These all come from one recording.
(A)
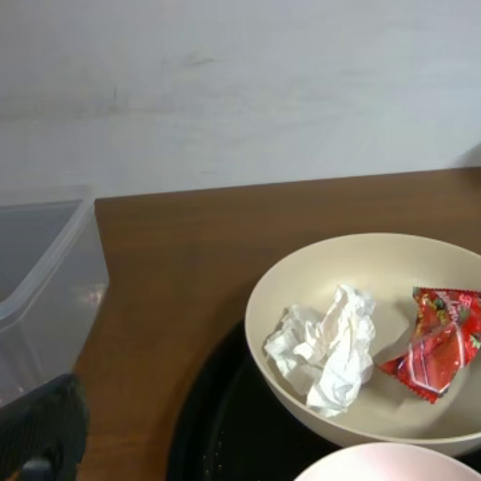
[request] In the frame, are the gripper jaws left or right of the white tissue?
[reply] left
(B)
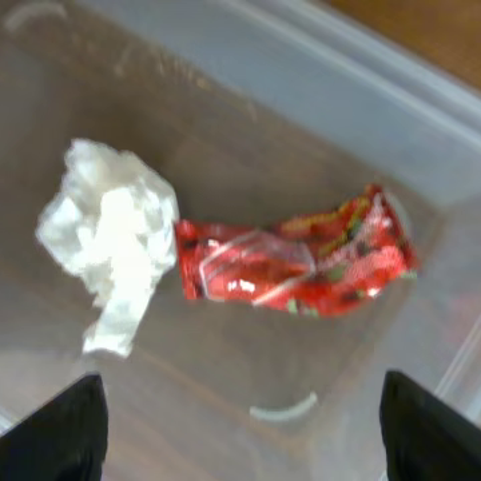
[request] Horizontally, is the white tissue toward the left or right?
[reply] left
